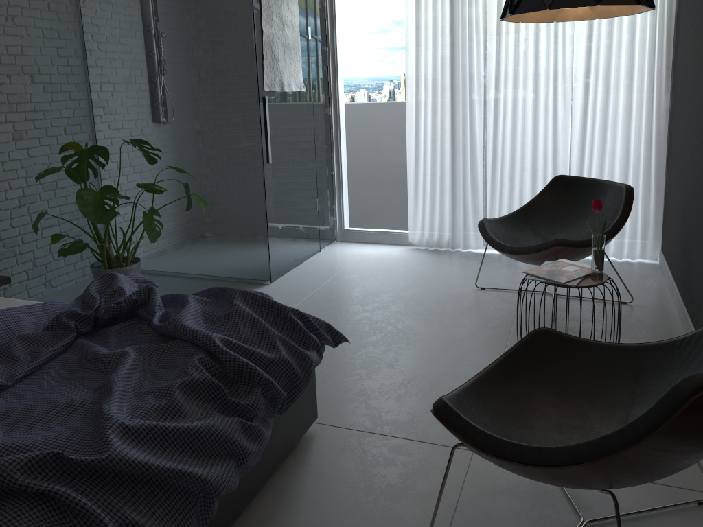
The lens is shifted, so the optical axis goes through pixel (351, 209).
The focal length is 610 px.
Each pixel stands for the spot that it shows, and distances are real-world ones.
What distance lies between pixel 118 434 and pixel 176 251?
10.3 feet

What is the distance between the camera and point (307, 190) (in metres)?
4.68

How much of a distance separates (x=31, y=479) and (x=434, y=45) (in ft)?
13.0

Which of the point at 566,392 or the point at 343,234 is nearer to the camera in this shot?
the point at 566,392

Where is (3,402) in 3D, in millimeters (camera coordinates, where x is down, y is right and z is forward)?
(526, -946, 1651)

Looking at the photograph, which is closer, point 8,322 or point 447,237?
point 8,322

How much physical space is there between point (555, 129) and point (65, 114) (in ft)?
11.4

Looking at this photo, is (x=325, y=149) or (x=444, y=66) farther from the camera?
(x=325, y=149)

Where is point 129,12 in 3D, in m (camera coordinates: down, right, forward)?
(-1.35, -1.52, 4.15)

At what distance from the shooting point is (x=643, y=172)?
13.9 feet

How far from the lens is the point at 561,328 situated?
3.25 meters

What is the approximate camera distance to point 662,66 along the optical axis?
13.3 ft

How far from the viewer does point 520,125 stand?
4488 mm

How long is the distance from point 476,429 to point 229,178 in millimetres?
2929

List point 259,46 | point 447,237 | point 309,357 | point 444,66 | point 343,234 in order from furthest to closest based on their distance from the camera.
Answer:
point 343,234 > point 447,237 > point 444,66 > point 259,46 > point 309,357

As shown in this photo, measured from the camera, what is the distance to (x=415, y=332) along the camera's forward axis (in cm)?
327

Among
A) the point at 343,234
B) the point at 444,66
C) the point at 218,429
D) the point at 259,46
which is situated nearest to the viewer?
the point at 218,429

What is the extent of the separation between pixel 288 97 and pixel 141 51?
1.05 metres

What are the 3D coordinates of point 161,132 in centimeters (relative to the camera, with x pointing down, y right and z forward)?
(-54, -133, 425)

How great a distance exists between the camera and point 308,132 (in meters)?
4.65

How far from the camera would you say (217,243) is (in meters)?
4.27

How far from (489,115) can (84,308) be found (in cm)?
332

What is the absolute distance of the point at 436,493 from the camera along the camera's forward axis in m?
1.97
